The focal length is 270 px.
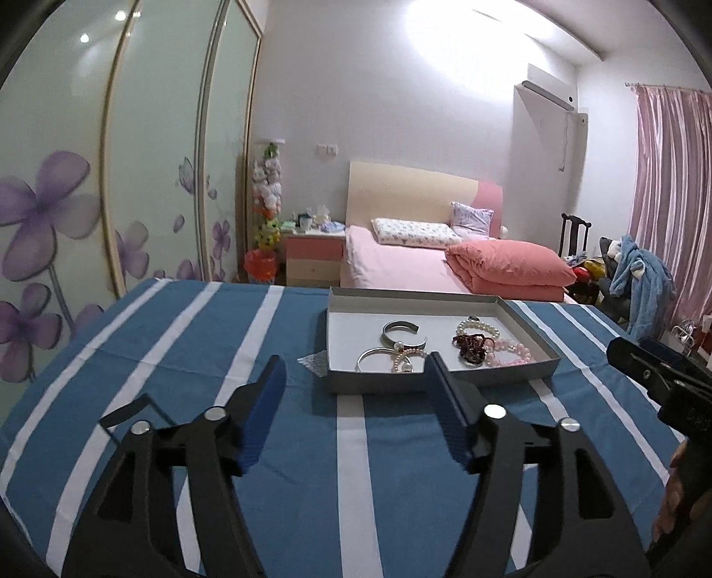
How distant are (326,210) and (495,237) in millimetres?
1578

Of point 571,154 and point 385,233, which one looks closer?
point 385,233

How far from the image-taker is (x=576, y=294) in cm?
188.4

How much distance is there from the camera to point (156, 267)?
982 mm

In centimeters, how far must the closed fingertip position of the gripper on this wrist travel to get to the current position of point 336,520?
13.9

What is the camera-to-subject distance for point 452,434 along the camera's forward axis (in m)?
0.075

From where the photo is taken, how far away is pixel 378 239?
6.462 ft

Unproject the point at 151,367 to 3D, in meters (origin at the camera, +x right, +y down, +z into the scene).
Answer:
(-0.252, 0.097, 0.261)

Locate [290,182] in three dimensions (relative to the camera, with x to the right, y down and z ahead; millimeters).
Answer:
(-540, -882, 2121)

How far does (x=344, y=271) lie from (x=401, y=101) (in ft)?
5.063

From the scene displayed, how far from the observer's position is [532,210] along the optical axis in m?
2.378

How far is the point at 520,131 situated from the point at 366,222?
73.76 inches

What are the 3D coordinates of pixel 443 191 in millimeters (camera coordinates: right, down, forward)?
(766, -838, 2190)

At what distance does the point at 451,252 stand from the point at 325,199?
1149 millimetres

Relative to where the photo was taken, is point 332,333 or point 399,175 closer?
point 332,333

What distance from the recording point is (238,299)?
447 millimetres

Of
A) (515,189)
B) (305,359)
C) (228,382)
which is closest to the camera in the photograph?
(228,382)

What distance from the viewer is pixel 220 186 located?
157.1 centimetres

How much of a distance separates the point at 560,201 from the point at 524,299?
2073 mm

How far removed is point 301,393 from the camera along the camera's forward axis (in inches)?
10.75

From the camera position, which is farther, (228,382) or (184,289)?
(184,289)

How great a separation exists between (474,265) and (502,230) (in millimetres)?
1318

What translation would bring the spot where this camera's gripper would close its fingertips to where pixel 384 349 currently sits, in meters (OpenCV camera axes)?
(0.038, 0.045, 0.221)

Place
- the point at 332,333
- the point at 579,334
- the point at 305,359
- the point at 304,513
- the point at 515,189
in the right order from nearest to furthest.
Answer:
the point at 304,513 → the point at 305,359 → the point at 332,333 → the point at 579,334 → the point at 515,189

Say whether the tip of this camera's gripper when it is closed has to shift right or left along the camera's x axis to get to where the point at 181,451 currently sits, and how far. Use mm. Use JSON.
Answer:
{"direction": "left", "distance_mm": 49}

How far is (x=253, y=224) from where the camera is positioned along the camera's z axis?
6.968ft

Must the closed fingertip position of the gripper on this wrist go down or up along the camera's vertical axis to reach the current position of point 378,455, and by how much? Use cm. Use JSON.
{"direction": "down", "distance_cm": 11.3}
